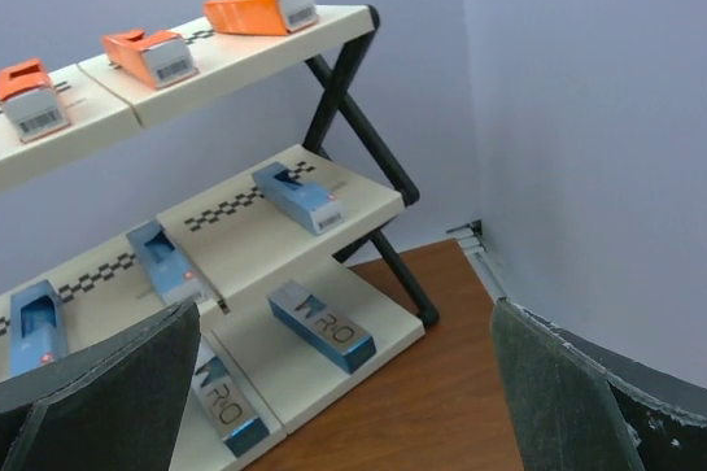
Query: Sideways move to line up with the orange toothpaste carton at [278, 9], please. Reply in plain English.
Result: Probably 58 millimetres to the left.
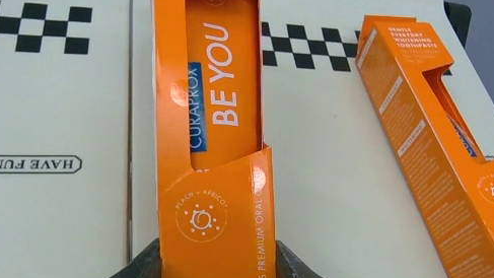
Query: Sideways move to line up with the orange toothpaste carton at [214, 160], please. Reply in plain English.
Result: Probably 2 millimetres to the left.
